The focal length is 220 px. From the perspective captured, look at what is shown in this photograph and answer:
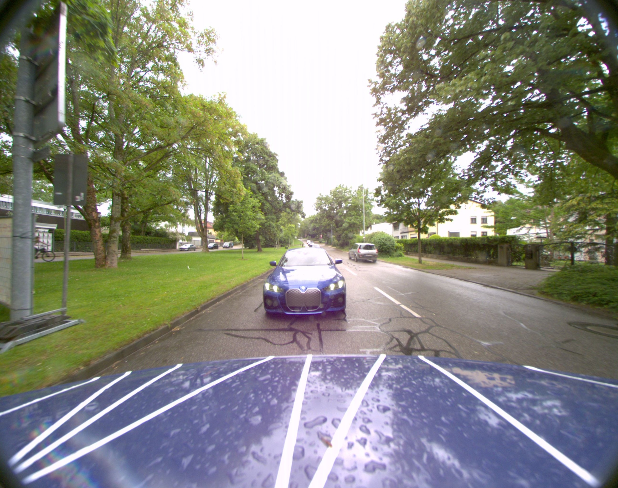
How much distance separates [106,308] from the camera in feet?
16.6

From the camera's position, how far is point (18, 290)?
3460 mm

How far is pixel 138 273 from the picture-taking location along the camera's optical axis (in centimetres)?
949

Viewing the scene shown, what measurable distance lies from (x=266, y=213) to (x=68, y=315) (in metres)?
27.1

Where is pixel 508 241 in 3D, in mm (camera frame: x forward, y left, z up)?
(12782, -11696, 320)

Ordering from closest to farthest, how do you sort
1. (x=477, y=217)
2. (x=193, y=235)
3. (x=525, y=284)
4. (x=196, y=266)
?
(x=525, y=284)
(x=196, y=266)
(x=477, y=217)
(x=193, y=235)

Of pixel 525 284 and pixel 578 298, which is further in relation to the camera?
pixel 525 284

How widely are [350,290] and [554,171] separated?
10.5 meters

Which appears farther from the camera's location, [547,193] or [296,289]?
[547,193]

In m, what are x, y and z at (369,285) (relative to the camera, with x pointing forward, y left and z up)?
(8.51, -2.32, -1.52)

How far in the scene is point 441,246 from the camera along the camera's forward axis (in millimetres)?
19280

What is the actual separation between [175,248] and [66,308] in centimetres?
4658

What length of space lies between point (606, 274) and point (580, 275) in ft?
1.58

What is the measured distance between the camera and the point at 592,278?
20.9 feet

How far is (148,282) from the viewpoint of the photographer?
7778mm

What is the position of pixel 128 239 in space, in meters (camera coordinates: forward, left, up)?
(15.02, 12.58, 0.46)

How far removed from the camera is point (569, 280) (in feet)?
21.5

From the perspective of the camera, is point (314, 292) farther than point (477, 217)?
No

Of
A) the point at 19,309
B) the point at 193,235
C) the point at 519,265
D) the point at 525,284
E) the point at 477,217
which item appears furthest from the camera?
the point at 193,235

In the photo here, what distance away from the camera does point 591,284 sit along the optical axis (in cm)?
596

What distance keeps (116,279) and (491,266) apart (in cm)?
1964

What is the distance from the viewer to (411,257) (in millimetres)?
22196

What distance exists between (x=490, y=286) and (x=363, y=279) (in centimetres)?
485
